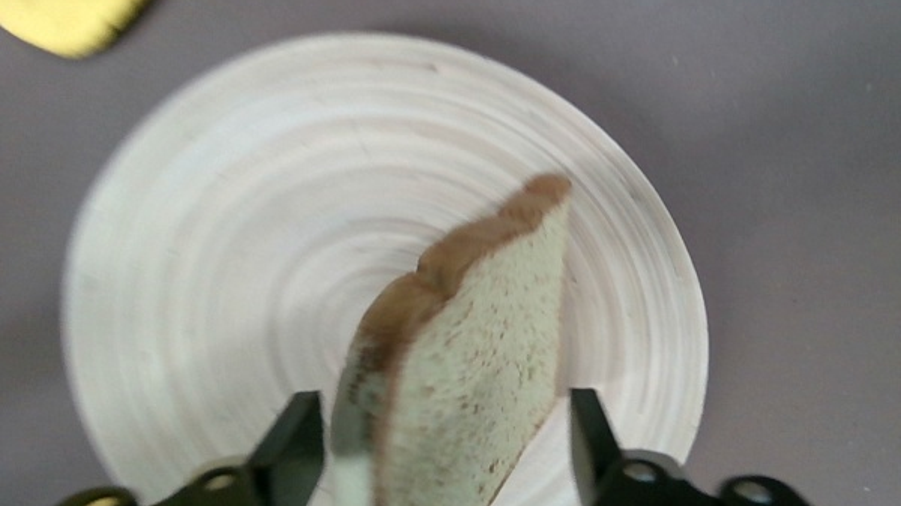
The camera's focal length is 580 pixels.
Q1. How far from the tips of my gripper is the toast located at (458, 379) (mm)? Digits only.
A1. 13

